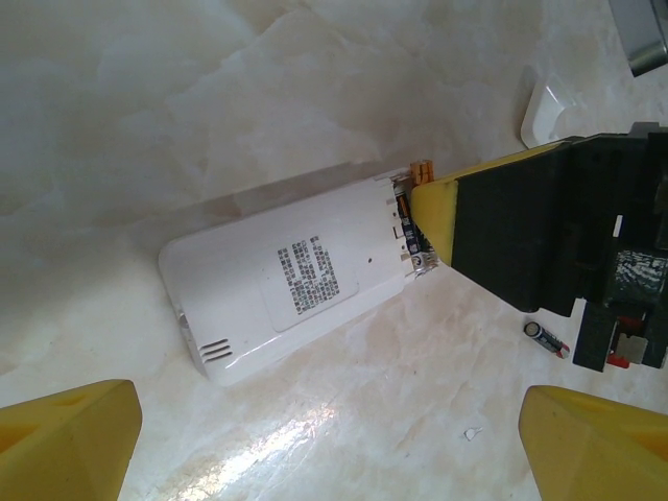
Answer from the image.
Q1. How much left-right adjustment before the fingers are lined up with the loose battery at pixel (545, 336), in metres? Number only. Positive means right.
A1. 0.139

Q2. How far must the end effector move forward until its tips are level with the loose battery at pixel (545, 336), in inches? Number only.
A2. 5.7

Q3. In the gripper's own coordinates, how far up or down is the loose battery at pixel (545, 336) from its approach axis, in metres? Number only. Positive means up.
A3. -0.091

